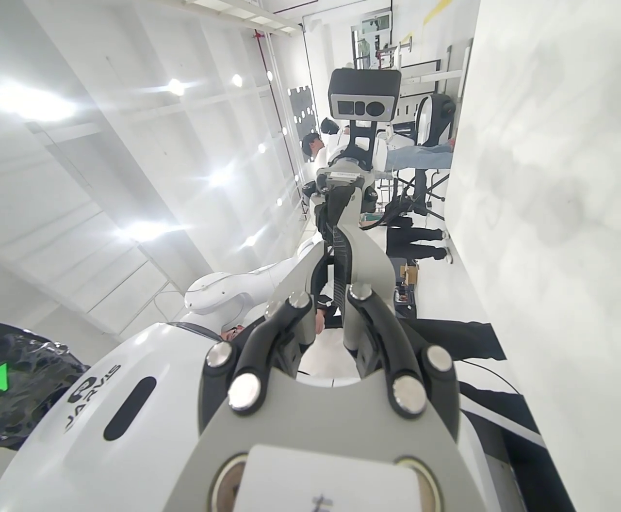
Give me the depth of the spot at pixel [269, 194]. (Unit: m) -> Roughly 5.72 m
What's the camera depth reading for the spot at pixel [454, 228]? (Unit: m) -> Roughly 0.41 m
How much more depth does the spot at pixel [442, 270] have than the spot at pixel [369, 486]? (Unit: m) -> Roughly 2.63 m
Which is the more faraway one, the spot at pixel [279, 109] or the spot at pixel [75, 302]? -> The spot at pixel [279, 109]
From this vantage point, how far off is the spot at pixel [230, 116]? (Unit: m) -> Roughly 4.69 m
